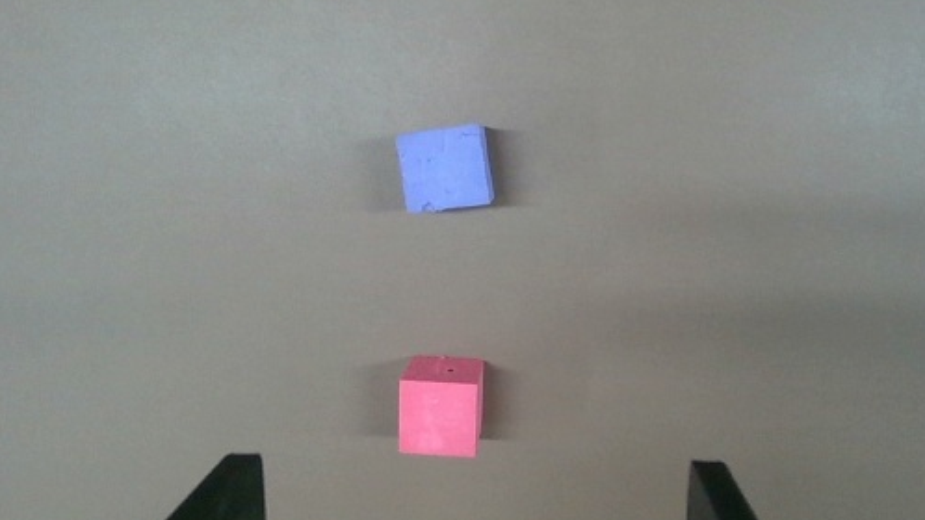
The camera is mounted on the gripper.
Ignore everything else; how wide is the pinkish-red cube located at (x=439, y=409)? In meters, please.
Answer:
I'd estimate 0.067 m.
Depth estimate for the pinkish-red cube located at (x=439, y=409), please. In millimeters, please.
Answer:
Somewhere near 549 mm.
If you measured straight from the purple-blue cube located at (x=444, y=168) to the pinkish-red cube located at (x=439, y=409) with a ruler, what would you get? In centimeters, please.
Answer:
That's roughly 18.4 cm.
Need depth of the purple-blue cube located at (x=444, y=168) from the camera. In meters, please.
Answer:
That's 0.524 m.
